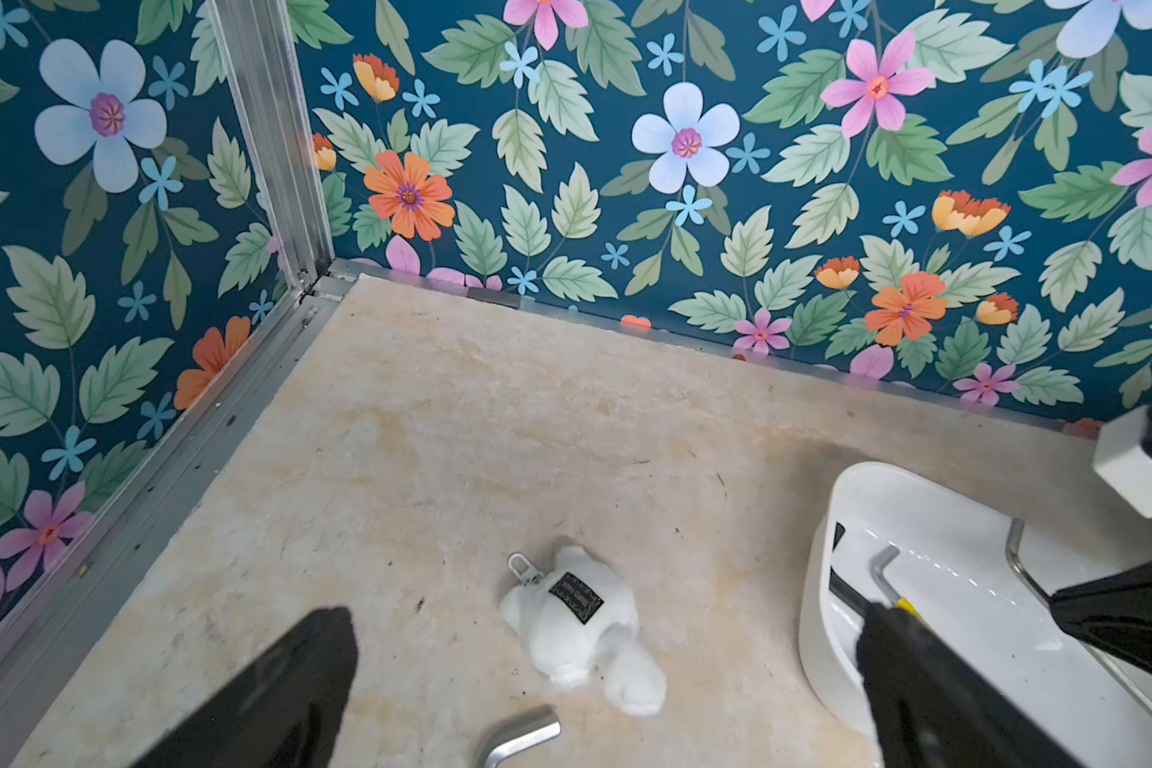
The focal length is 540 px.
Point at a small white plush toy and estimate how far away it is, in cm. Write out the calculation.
Location: (570, 612)
Opposite edges: (542, 673), (637, 612)
Apparent size = √((637 − 542)² + (673 − 612)²) = 113 px
Actual size ≈ 6.2 cm
Depth = focal length × actual size ÷ apparent size = 540 × 6.2 ÷ 113 = 29.6 cm
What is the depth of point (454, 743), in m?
0.297
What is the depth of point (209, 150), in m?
0.434
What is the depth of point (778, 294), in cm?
53.3
